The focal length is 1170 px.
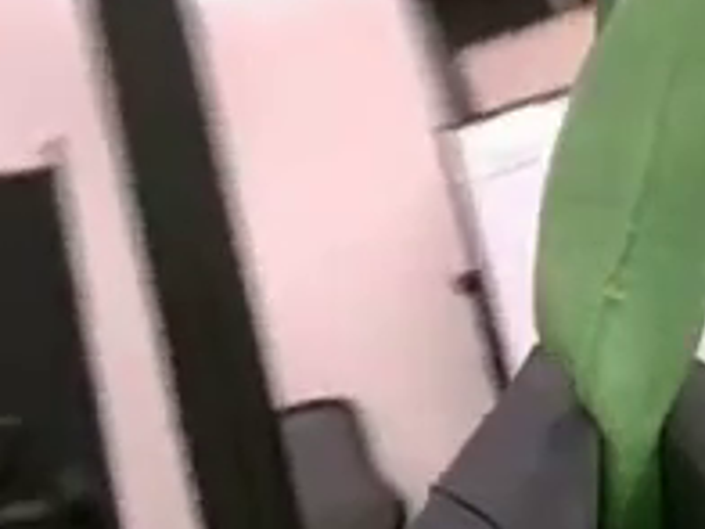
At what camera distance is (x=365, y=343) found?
3.610 meters

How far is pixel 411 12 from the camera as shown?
3672mm

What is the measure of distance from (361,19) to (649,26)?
3657 millimetres

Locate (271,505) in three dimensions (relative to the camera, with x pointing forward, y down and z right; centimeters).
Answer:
(49.6, 9.9, -3.1)

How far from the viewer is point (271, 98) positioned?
365.8 cm

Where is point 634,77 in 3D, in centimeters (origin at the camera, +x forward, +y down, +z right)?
(8.6, -1.4, 2.2)

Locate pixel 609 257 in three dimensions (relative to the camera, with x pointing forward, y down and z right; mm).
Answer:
(88, -1, 20)

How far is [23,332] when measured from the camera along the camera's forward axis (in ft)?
8.141

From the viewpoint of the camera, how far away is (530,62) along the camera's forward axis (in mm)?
3549

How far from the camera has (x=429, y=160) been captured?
3.595 meters

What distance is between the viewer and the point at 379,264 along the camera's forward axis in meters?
3.604

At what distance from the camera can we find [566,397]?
0.090 metres

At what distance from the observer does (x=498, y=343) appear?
3.455 m
